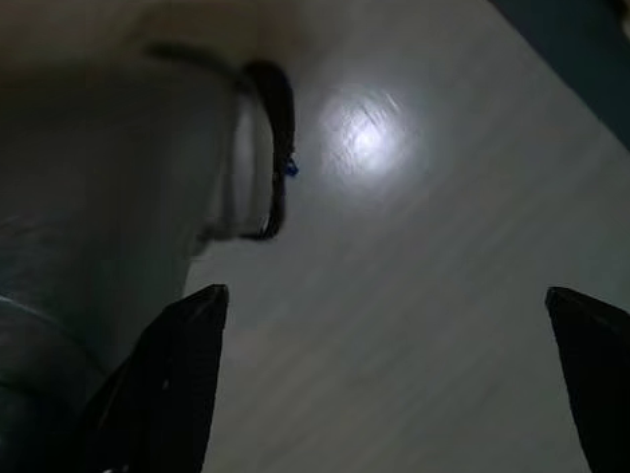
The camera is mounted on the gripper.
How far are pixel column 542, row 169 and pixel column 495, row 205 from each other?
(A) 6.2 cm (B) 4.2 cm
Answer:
A
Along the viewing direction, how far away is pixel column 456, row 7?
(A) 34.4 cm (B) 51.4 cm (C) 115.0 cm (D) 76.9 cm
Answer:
B
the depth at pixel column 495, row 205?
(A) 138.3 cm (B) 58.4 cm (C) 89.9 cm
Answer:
B
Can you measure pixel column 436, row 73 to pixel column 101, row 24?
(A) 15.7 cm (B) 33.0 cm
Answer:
B
